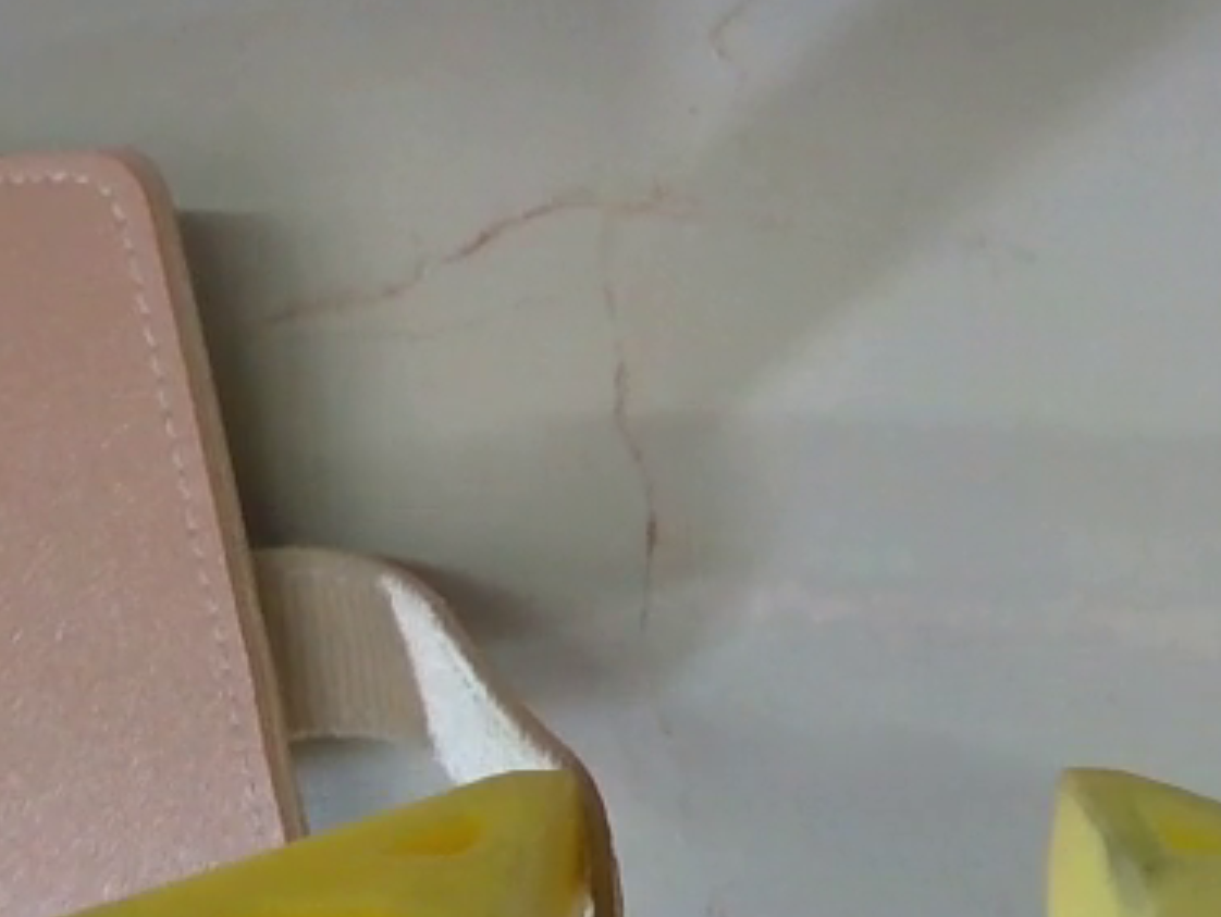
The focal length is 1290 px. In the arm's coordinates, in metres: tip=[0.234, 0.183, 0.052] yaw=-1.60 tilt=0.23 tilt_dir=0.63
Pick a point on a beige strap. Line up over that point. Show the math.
Beige strap: pixel (373, 657)
Spot straight below the gripper: (871, 604)
Error right in the image ≈ -0.050 m
Error up in the image ≈ -0.005 m
Image right, in the arm's axes = (cos(yaw), sin(yaw)) = (cos(-1.60), sin(-1.60)) = (-0.029, -1.000)
Image up, in the arm's axes = (-sin(yaw), cos(yaw)) = (1.000, -0.029)
Move = error right × image right + error up × image up = -0.050 × (-0.029, -1.000) + (-0.005) × (1.000, -0.029) = (-0.004, 0.050) m
New position = tip + move = (0.234, 0.183) + (-0.004, 0.050) = (0.230, 0.233) m
Length of the move = √((-0.004)² + 0.050²) = 0.050 m
Lined up before moving (within 0.02 m)? 0.050 ≥ 0.02, so no
